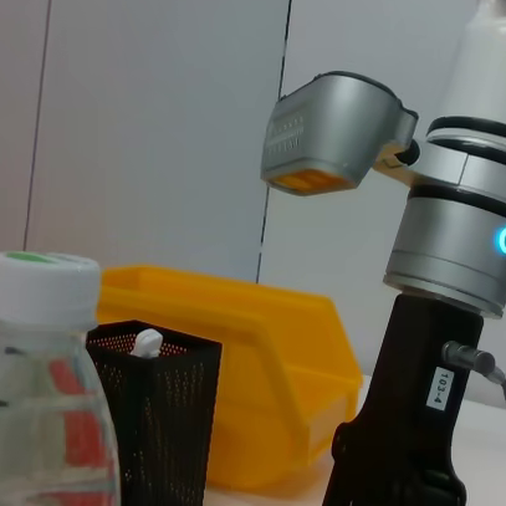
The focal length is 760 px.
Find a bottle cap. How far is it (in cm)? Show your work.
Pixel: (35, 289)
Edges: (39, 325), (45, 254)
Size in the image = √((45 - 39)² + (325 - 254)²) = 71 px
Real size ≈ 2.1 cm
Distance = focal length × real size / size in the image = 760 × 2.1 / 71 = 22.5 cm
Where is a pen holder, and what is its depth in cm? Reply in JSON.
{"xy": [162, 397], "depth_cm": 41.0}
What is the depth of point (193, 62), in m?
0.788
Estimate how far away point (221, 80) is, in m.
0.841
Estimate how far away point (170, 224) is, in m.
0.787
